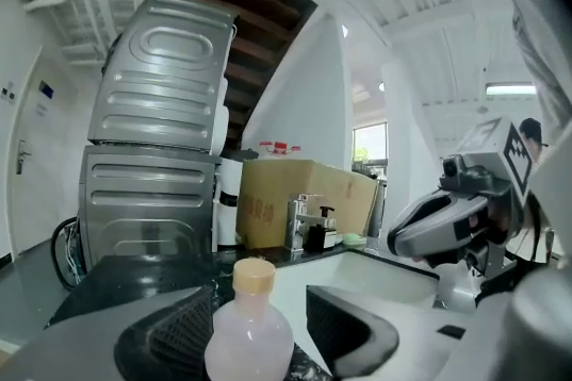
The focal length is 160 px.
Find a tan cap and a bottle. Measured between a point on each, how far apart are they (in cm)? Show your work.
Tan cap: at (254, 276), depth ≈ 11.3 cm
Bottle: at (247, 347), depth ≈ 11.0 cm
Offset across the image ≈ 6.6 cm
Depth offset = 11.3 − 11.0 = 0.3 cm
Distance = √(offset across the image² + depth offset²) = √(6.6² + 0.3²) = 6.6 cm
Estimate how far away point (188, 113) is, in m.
0.52
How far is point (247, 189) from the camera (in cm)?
84.8
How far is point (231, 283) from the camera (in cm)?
26.7
